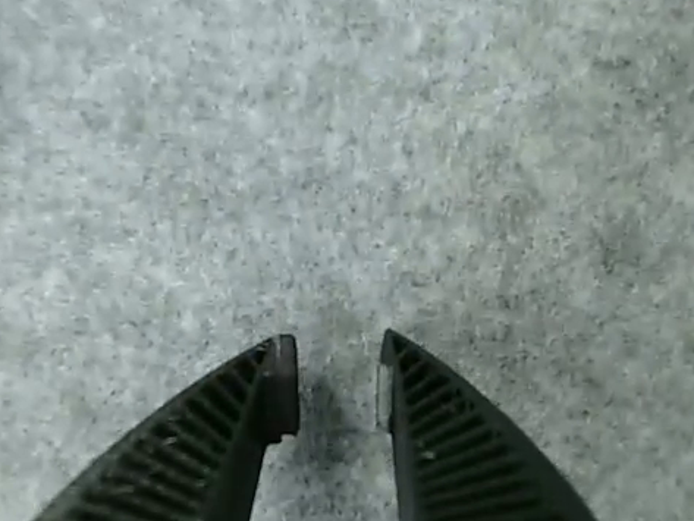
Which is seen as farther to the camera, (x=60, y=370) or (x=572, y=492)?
(x=60, y=370)

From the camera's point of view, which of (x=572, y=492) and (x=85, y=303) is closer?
(x=572, y=492)

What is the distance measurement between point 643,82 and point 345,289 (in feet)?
0.254

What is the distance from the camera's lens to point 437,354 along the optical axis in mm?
141

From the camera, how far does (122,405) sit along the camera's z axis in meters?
0.139

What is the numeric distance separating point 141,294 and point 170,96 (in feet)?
0.140

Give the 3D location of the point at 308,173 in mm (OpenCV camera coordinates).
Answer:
(-8, -19, 142)

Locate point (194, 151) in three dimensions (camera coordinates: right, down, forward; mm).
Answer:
(-32, -23, 140)

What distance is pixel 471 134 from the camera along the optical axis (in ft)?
0.471

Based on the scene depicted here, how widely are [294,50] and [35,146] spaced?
0.192ft

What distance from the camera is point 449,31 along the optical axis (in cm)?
14.5

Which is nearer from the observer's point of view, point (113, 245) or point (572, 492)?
point (572, 492)

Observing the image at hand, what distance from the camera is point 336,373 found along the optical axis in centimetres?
14.0

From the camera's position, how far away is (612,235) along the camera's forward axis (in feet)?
0.469

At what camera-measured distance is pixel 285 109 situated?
0.142m

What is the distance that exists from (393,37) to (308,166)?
0.034m

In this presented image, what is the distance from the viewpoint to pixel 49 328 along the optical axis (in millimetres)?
140

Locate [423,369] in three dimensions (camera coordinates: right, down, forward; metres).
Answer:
(0.013, 0.019, 0.118)

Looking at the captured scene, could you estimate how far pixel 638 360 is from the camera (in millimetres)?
142

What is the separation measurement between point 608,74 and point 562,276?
4.5 centimetres

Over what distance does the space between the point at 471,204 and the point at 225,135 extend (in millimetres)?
54
